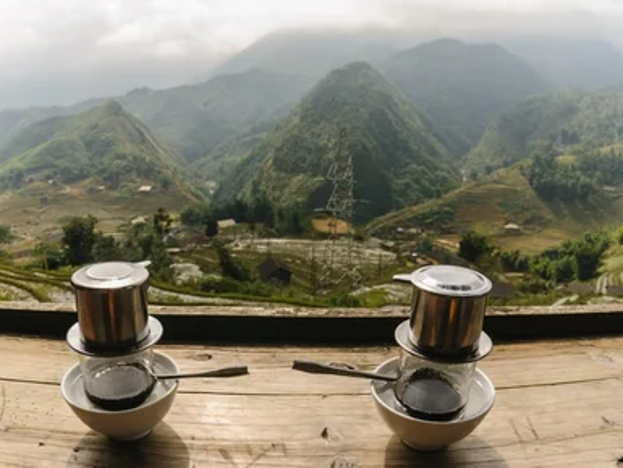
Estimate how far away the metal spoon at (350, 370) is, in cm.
98.0
